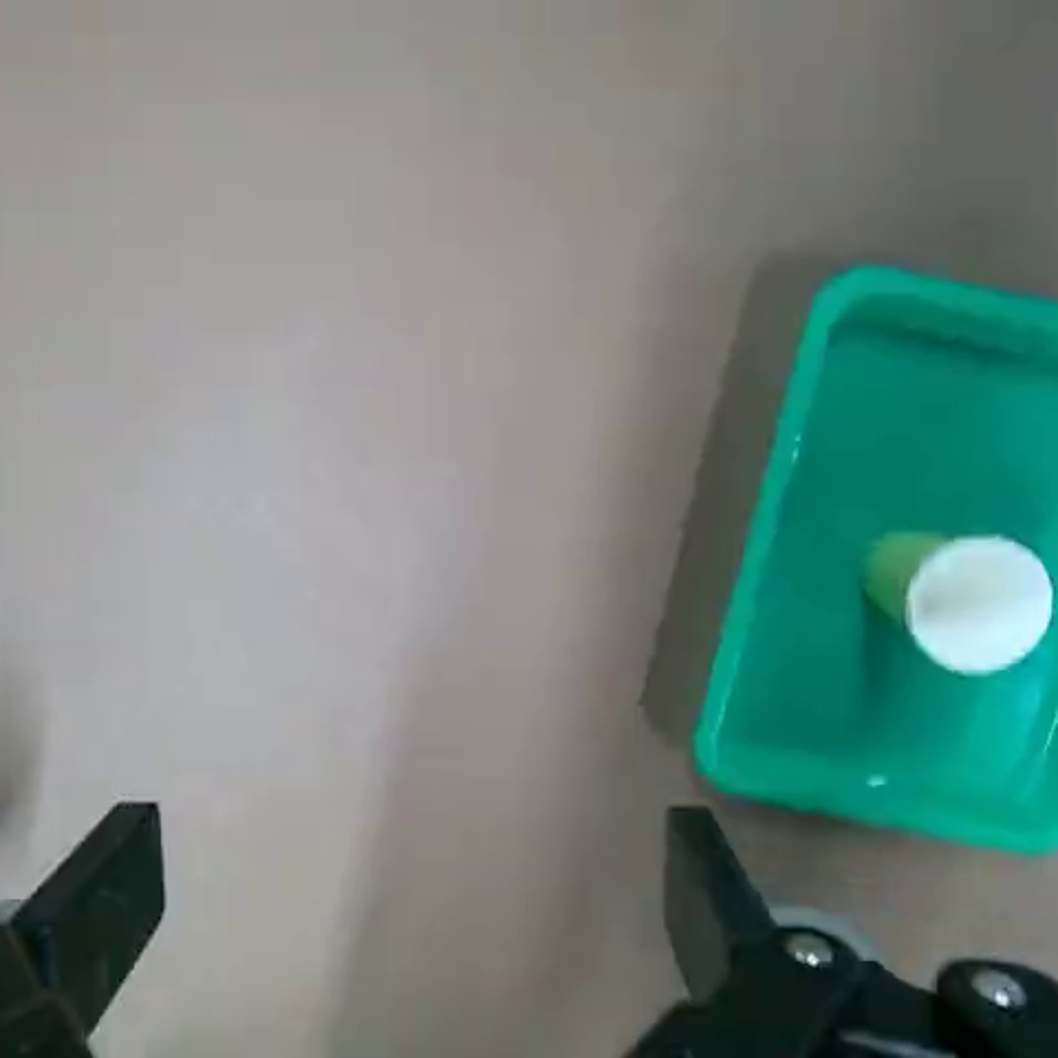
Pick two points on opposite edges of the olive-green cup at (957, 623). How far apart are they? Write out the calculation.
Actual size ≈ 7.2 cm
Edges: (956, 670), (960, 536)
Size in pixels = √((960 - 956)² + (670 - 536)²) = 134 px
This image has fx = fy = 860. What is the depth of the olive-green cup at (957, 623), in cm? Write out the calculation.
Distance from the camera = focal length × actual size / size in pixels = 860 × 7.2 / 134 = 46.2 cm
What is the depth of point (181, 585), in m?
0.571
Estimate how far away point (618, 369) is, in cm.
53.3
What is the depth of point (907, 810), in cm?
54.3
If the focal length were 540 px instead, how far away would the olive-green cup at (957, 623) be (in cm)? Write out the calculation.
Distance from the camera = focal length × actual size / size in pixels = 540 × 7.2 / 134 = 29.0 cm
